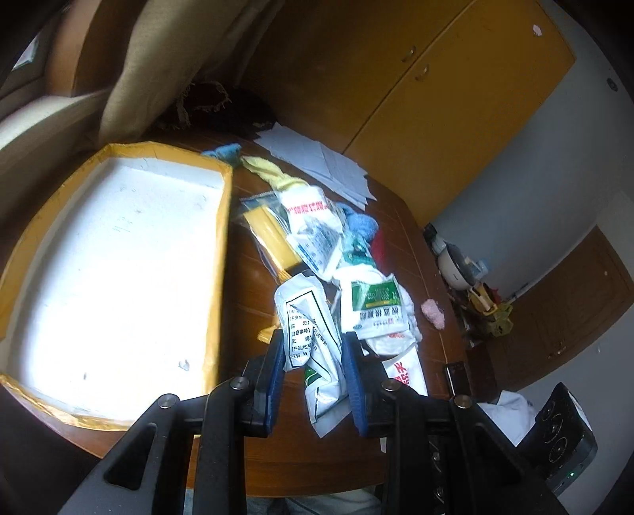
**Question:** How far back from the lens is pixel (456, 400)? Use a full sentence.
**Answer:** Pixel (456, 400) is at a depth of 6.5 centimetres.

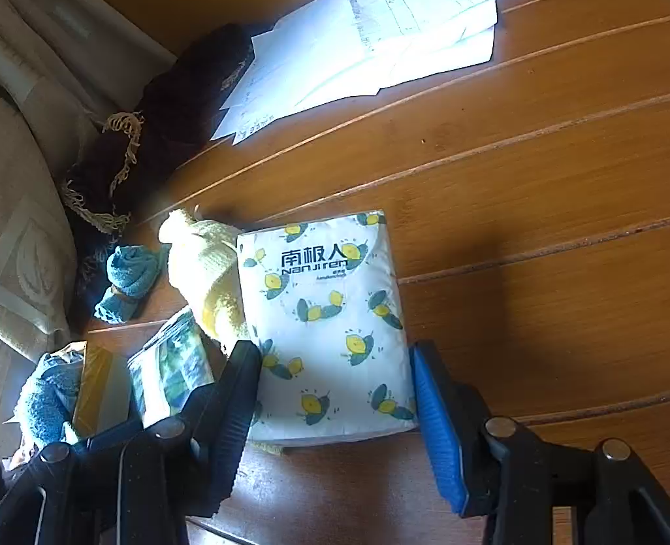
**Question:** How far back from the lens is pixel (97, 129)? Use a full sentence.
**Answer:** Pixel (97, 129) is at a depth of 46.1 centimetres.

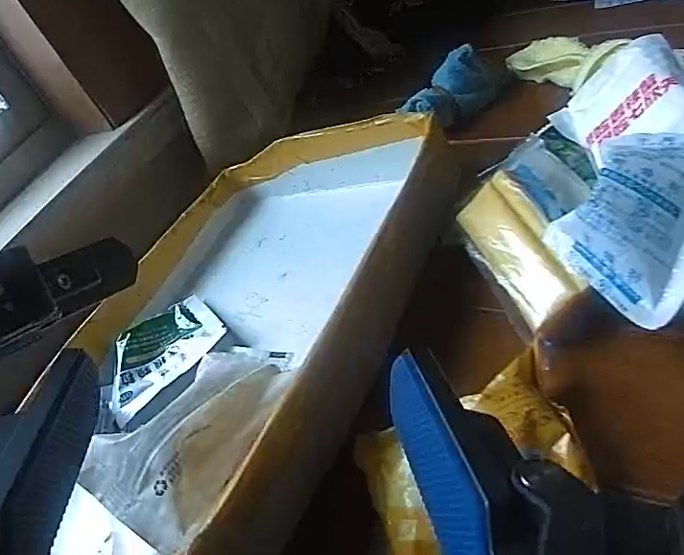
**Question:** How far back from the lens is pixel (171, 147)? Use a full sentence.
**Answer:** Pixel (171, 147) is at a depth of 47.1 centimetres.

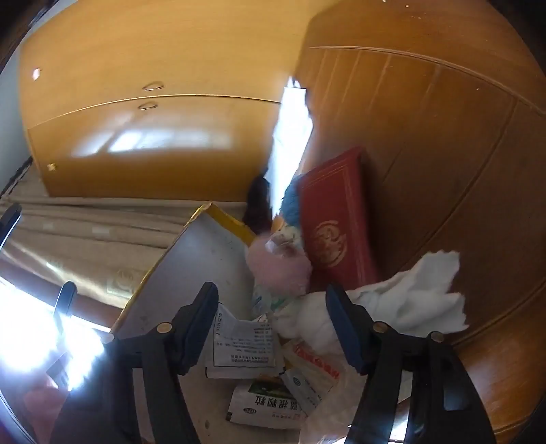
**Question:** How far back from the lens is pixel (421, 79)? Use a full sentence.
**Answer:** Pixel (421, 79) is at a depth of 10.5 centimetres.

